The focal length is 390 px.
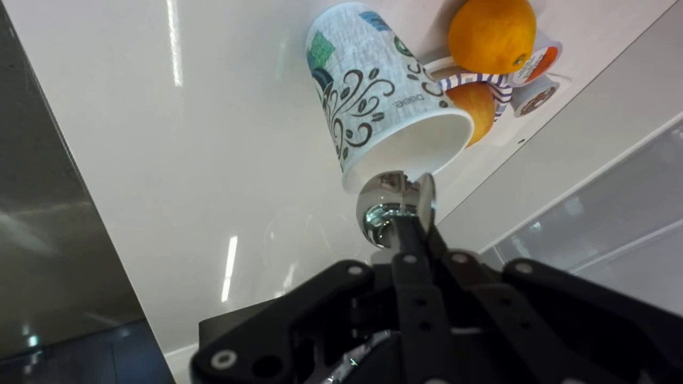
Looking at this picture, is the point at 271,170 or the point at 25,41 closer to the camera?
the point at 25,41

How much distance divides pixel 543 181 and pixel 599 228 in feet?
0.319

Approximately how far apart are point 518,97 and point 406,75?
0.216 metres

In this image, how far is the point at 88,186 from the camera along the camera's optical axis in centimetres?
31.3

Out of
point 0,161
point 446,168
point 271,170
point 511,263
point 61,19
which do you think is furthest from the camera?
point 0,161

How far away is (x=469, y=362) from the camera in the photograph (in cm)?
8.5

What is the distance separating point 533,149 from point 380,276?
549 mm

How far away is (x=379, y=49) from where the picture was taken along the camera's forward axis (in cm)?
23.1

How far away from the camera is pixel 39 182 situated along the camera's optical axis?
1160 millimetres

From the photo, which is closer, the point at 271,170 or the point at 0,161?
the point at 271,170

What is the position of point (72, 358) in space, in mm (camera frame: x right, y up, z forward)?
(-1391, -840, 2011)

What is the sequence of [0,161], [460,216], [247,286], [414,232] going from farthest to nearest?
[0,161]
[460,216]
[247,286]
[414,232]

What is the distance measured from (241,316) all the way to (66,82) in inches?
26.64

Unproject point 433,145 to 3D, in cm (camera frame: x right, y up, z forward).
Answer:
(6.0, 3.3, 26.5)

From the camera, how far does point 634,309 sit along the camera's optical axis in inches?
3.96

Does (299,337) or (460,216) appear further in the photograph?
(460,216)

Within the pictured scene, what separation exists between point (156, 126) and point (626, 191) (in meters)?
0.543

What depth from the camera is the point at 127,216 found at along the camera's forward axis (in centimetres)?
36.9

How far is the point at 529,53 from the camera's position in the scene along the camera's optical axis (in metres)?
0.289

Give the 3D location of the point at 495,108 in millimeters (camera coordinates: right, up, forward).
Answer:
(155, 89, 402)

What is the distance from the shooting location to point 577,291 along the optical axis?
10.8 centimetres

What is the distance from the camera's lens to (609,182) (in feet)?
1.693

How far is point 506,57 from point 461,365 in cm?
26.6
